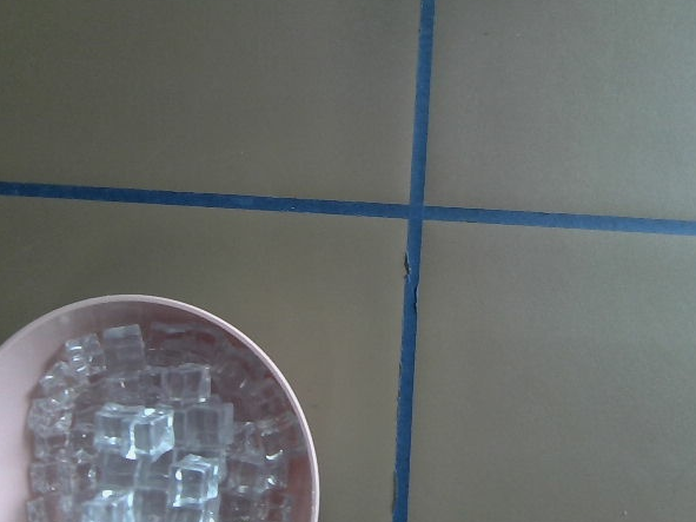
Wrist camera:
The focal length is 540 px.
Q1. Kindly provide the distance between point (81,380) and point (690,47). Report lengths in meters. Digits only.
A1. 0.471

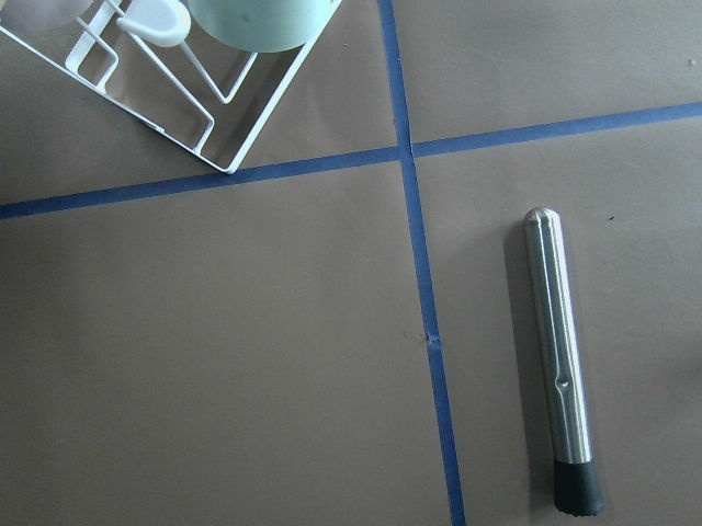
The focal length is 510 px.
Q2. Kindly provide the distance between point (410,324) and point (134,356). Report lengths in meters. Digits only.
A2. 0.196

